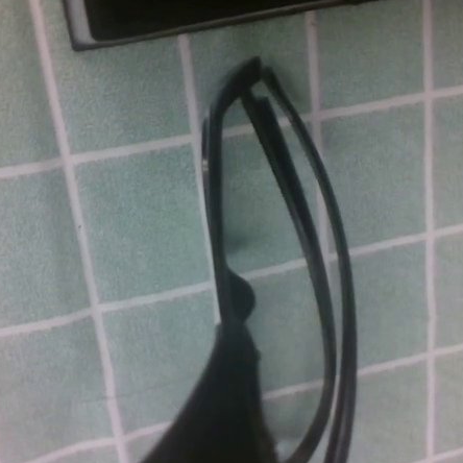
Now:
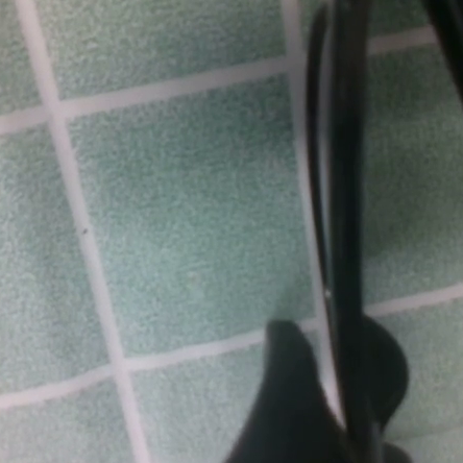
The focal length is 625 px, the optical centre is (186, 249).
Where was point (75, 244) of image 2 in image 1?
[74, 234]
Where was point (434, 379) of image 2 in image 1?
[278, 319]
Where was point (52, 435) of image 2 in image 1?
[54, 351]
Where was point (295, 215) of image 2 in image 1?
[197, 220]
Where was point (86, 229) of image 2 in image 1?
[80, 225]
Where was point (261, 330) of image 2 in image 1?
[179, 288]
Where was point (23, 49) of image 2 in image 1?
[53, 128]
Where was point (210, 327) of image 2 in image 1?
[149, 285]
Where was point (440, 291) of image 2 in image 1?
[278, 266]
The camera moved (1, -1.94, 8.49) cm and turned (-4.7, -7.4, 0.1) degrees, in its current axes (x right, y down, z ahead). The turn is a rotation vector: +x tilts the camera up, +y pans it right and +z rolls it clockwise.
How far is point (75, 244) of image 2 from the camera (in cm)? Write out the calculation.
Match in image 1: (74, 234)
Lens distortion: small
Corrected for the turn = (74, 234) rotated by (4.7, 7.4, -0.1) degrees = (155, 183)
Shift in x = 155 - 75 = 80 px
Pixels from centre = 155 - 186 = -31 px
Depth = (focal length * move right - pixels from centre * move ahead) / shift = (625 * 1 - (-31) * 8.49) / 80 = (625 - (-263.19)) / 80 = 888.19 / 80 = 11.1 cm
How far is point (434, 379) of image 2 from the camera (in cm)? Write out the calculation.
Match in image 1: (278, 319)
Lens distortion: small
Corrected for the turn = (278, 319) rotated by (4.7, 7.4, -0.1) degrees = (362, 268)
Shift in y = 268 - 379 = -111 px
Pixels from centre = 268 - 249 = 19 px
Depth = (focal length * move down - pixels from centre * move ahead) / shift = (625 * (-1.94) - 19 * 8.49) / (-111) = (-1212.5 - 161.31) / (-111) = -1373.81 / (-111) = 12.4 cm
